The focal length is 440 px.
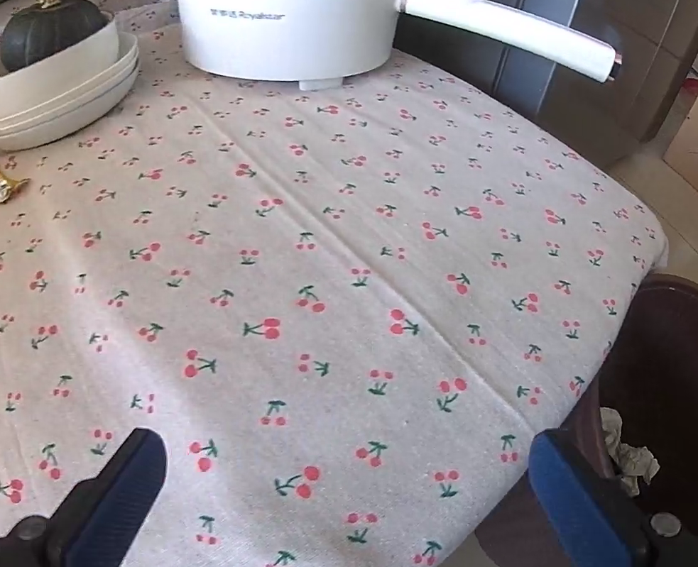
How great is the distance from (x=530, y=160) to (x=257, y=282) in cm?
24.4

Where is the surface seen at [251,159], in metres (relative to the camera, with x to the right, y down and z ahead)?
(-0.067, -0.086, 0.287)

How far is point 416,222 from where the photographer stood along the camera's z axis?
0.260m

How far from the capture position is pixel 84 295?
207 mm

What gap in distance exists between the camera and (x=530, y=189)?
0.298 m

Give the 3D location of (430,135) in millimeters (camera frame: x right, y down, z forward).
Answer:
(65, -119, 331)

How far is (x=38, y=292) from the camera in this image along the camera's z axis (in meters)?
0.209

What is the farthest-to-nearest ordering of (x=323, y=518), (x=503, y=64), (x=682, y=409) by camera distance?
1. (x=503, y=64)
2. (x=682, y=409)
3. (x=323, y=518)

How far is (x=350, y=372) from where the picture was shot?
0.190m

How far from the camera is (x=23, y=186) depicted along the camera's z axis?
0.856 feet

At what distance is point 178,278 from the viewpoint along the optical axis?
21.6 cm

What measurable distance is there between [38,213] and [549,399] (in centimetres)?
33.2

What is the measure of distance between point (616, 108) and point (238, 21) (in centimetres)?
66.4

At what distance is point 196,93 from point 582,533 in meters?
0.398

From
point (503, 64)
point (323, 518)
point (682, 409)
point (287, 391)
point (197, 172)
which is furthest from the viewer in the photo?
point (503, 64)

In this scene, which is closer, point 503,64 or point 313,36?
point 313,36

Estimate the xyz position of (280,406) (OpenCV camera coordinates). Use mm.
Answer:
(-29, 51, 177)

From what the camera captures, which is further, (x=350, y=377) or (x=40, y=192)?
(x=40, y=192)

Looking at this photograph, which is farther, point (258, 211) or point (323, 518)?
point (258, 211)

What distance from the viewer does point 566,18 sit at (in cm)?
37.1

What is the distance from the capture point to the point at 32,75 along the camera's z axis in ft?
0.772

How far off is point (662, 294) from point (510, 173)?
17.0 centimetres

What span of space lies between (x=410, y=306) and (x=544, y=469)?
0.129m
